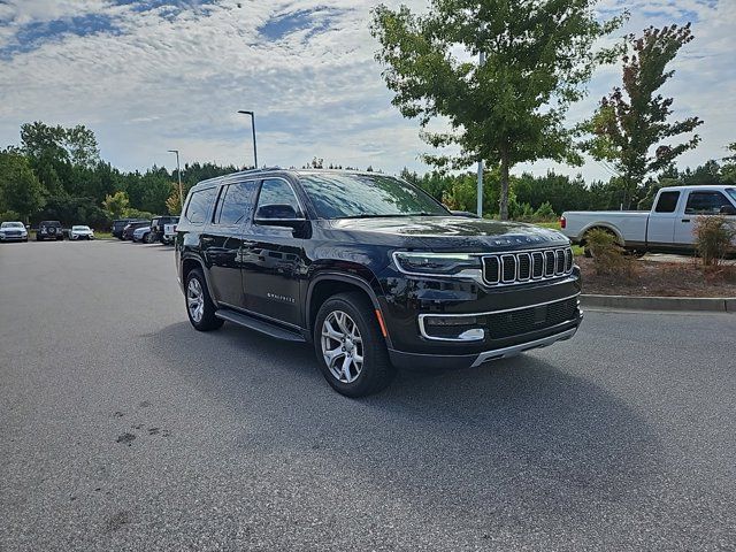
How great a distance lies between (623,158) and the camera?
2044cm

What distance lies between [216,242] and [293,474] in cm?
351

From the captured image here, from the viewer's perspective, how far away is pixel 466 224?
14.0 feet

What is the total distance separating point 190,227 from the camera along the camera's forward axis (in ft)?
21.6

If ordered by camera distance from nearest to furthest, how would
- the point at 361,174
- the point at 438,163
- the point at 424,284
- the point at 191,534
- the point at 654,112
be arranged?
the point at 191,534 → the point at 424,284 → the point at 361,174 → the point at 438,163 → the point at 654,112

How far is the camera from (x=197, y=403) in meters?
4.02

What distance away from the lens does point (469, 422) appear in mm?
3557

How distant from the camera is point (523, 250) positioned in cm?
379

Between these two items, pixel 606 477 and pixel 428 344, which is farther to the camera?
pixel 428 344

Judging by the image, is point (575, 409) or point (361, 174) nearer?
point (575, 409)

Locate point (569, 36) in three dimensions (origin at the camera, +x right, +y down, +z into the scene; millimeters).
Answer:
(3852, -4576, 9836)

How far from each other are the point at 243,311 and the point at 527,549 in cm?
388

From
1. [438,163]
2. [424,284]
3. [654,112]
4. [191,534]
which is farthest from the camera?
[654,112]

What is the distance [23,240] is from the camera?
137 ft

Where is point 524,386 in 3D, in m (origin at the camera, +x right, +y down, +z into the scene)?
(1.28, 0.91, 4.21)

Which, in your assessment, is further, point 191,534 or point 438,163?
point 438,163

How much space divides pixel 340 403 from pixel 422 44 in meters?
8.27

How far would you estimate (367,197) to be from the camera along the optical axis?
4.94 meters

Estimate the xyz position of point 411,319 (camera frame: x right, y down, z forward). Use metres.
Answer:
(0.29, 0.29, 3.51)

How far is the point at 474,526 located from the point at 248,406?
2.06 m

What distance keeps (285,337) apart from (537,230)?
2.36 m

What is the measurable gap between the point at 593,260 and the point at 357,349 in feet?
20.5

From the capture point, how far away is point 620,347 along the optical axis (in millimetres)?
5340
